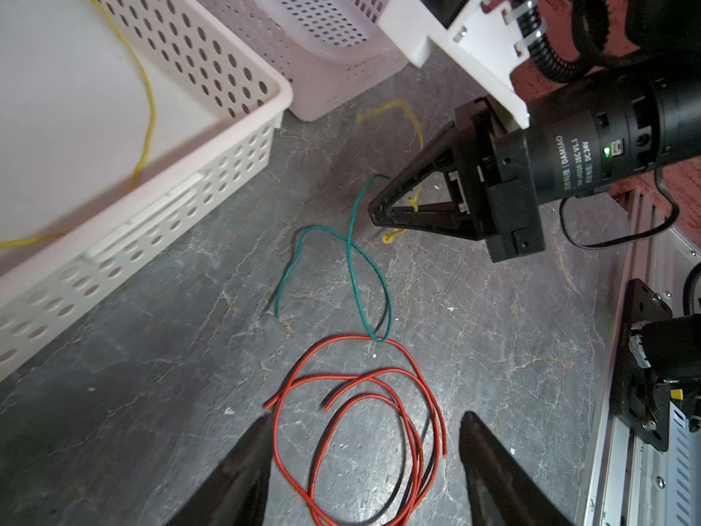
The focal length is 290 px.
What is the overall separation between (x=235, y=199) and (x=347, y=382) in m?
0.173

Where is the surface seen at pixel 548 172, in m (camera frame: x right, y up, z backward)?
(0.106, 0.045, -0.151)

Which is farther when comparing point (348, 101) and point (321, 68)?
point (348, 101)

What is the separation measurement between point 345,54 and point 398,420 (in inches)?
10.42

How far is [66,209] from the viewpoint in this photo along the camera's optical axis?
21.8 centimetres

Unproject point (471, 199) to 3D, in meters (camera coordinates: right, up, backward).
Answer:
(0.072, 0.035, -0.171)

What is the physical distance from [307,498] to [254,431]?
0.147m

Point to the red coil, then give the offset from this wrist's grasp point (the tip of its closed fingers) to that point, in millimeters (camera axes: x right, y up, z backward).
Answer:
(359, 337), offset (2, -8, -150)

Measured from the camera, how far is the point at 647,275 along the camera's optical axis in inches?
16.54

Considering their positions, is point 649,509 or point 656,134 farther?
point 649,509

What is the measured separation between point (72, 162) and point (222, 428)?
0.696 ft

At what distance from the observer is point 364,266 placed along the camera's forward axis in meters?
0.278

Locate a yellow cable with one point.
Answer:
(152,119)

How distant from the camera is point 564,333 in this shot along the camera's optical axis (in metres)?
0.326

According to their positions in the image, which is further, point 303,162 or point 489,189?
point 303,162

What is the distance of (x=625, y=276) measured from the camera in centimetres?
40.3

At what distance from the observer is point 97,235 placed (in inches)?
5.74

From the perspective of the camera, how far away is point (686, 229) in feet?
1.633

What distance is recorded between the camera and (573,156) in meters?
0.144
